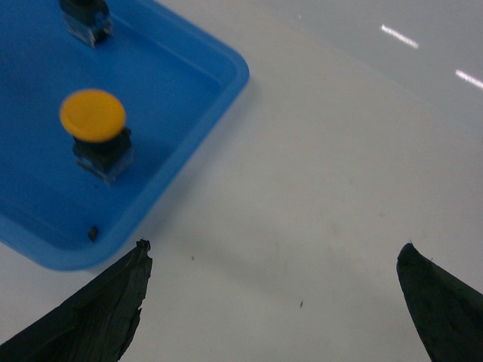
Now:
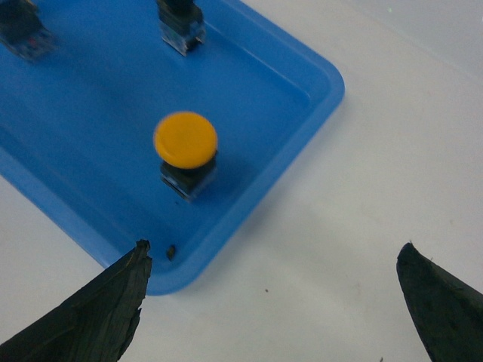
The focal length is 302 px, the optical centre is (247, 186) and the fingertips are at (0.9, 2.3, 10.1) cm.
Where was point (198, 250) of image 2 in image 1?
[118, 224]
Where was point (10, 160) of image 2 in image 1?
out of view
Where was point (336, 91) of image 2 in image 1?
[241, 75]
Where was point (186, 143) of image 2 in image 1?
[93, 117]
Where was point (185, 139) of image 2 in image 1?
[93, 114]
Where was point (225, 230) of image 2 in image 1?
[144, 203]
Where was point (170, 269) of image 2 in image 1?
[92, 245]
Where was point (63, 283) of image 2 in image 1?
out of view
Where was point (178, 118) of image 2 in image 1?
[84, 95]
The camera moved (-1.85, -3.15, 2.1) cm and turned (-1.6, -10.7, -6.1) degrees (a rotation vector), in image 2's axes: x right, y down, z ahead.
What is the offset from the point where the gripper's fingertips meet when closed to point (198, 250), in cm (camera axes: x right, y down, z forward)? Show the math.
Same point in image 1: (118, 224)
Lens distortion: small
Corrected for the turn = (118, 224) rotated by (1.6, 10.7, 6.1) degrees = (178, 203)
Shift in y = 203 - 250 = -47 px
Pixels from centre = 203 - 186 = 17 px
Depth = (focal length · move down - pixels from centre · move ahead) / shift = (302 · (-3.15) - 17 · 2.1) / (-47) = (-951.3 - 35.7) / (-47) = -987 / (-47) = 21.0 cm
Right of the camera = (x - centre x) · depth / focal length = (198 - 247) · 21.0 / 302 = -3.4 cm
Down from the camera = (y - centre y) · depth / focal length = (250 - 186) · 21.0 / 302 = 4.5 cm
From the fingertips = (right, down, depth) - fingertips = (-3.4, 4.5, 21.0) - (0.9, 2.3, 10.1) = (-4.3, 2.2, 10.9) cm
Would closing now pinch that exact spot? no
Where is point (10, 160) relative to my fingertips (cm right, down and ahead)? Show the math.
Same point in image 1: out of view, so can't triangulate
Estimated depth ≈ 21.2 cm
Right of the camera ≈ -16.8 cm
Down from the camera ≈ -1.9 cm
From the fingertips = (right, down, depth) - fingertips = (-16.8, -1.9, 21.2) - (0.9, 2.3, 10.1) = (-17.7, -4.2, 11.1) cm
Would closing now pinch that exact spot? no
